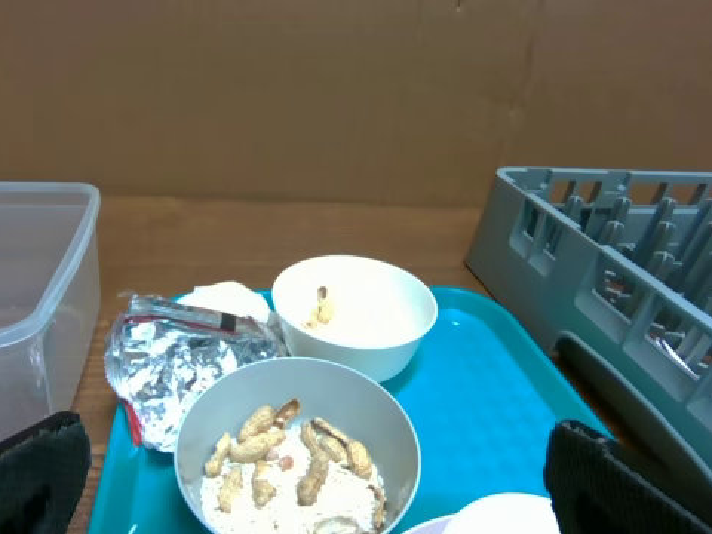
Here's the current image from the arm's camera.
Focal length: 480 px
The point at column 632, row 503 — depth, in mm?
about 74 millimeters
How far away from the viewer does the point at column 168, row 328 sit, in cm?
about 27.8 centimeters
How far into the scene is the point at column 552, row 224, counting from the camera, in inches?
about 16.2 inches
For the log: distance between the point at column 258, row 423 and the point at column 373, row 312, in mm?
about 148 millimeters
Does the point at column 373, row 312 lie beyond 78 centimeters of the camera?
nope
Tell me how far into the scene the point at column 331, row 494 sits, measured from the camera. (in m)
about 0.250 meters
